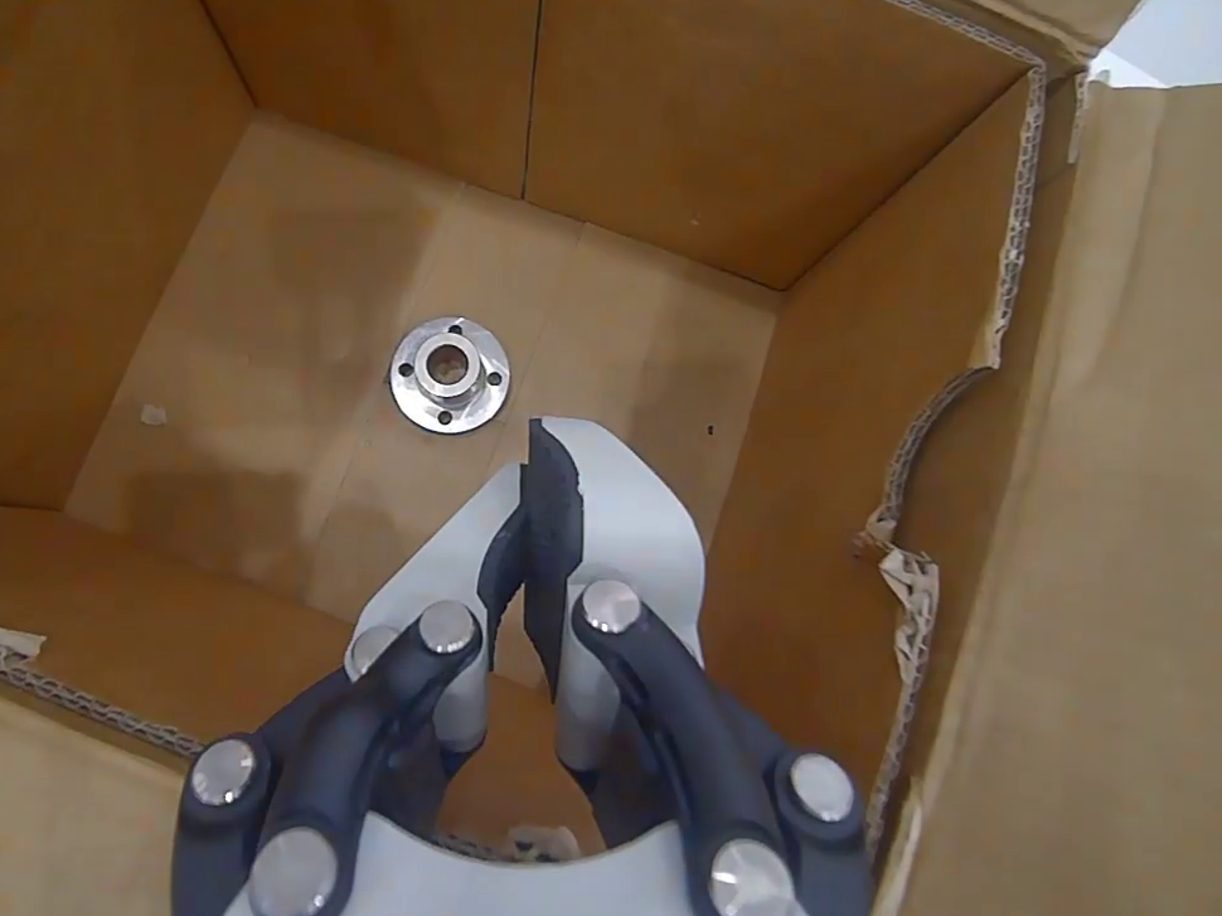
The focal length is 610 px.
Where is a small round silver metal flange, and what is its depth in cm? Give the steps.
Pixel: (447, 376)
Edge pixels: (391, 390), (508, 361)
Size in the image = sqrt((508 - 391)**2 + (390 - 361)**2) = 121 px
Actual size ~ 5.6 cm
Depth = focal length * actual size / size in the image = 610 * 5.6 / 121 = 28.2 cm
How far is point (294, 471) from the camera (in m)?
0.28
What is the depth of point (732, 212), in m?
0.26
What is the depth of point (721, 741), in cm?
7.0
